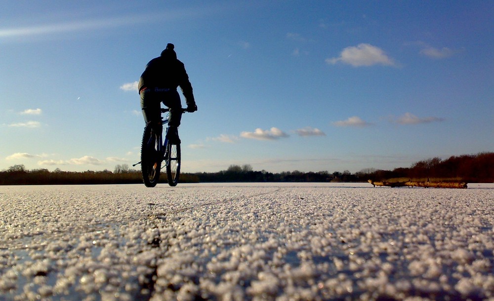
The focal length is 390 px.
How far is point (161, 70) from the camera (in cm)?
423.1
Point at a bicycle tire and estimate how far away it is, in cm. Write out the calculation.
Position in the image: (149, 159)
Edges: (147, 124), (151, 186)
Size in pixels = √((151 - 147)² + (186 - 124)²) = 62 px
Actual size ≈ 68.9 cm
Depth = focal length × actual size / size in pixels = 390 × 68.9 / 62 = 433.4 cm
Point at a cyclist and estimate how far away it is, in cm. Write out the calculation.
Position in the image: (165, 92)
Edges: (167, 44), (172, 142)
Size in pixels = √((172 - 167)² + (142 - 44)²) = 98 px
Actual size ≈ 107.9 cm
Depth = focal length × actual size / size in pixels = 390 × 107.9 / 98 = 429.4 cm
